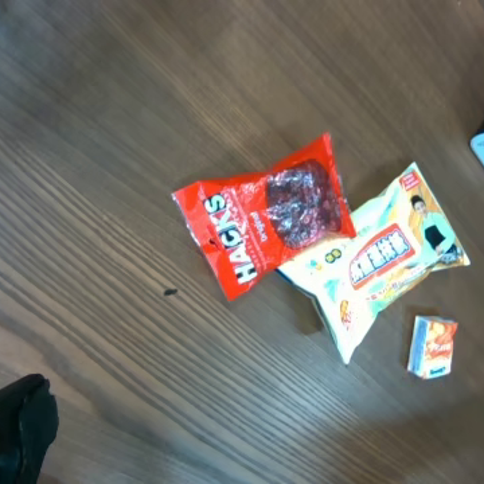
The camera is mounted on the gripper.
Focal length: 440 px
How far is the yellow wipes pack laterally from where the fingertips are (centimetres)? Roughly is fine.
Answer: Just about 9 cm to the right.
How far from the camera would you say the yellow wipes pack is (centimetres)? Roughly is fine.
Answer: The depth is 47 cm.
Could you estimate how far the red foil packet is from the fingertips of the gripper (centimetres)? Roughly is fine.
Answer: The gap is 32 cm.
